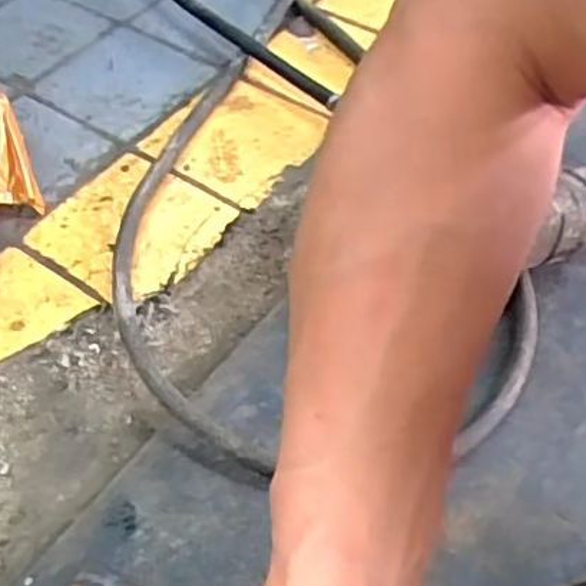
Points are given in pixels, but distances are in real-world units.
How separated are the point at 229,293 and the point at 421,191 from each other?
0.441m

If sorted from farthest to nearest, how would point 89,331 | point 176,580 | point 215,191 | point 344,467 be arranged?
point 215,191, point 89,331, point 176,580, point 344,467

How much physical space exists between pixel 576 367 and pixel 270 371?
0.236 m

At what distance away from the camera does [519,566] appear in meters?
0.543

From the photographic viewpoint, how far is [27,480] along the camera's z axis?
59.2cm

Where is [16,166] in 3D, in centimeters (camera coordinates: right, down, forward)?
(-24.4, -11.2, 69.2)

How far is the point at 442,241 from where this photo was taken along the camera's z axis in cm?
27.8

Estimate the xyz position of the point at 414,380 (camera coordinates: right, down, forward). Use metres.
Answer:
(0.041, 0.030, 0.279)

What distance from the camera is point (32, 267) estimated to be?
68.3cm

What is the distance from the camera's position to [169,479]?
1.909 ft

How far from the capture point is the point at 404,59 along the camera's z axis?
0.281m

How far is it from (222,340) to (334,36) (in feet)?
1.335

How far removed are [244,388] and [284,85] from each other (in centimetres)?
34.6

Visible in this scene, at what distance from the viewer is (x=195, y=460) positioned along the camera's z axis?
1.940 ft

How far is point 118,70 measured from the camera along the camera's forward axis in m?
0.848

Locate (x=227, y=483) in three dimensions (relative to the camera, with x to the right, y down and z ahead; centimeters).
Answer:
(-4.8, 13.8, 58.0)

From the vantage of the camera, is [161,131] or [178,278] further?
[161,131]

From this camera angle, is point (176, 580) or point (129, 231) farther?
point (129, 231)

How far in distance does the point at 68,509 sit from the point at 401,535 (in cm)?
38.2

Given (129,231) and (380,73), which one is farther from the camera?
(129,231)

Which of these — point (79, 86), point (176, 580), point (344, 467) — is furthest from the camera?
point (79, 86)

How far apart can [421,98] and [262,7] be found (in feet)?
2.239

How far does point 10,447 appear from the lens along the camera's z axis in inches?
23.85
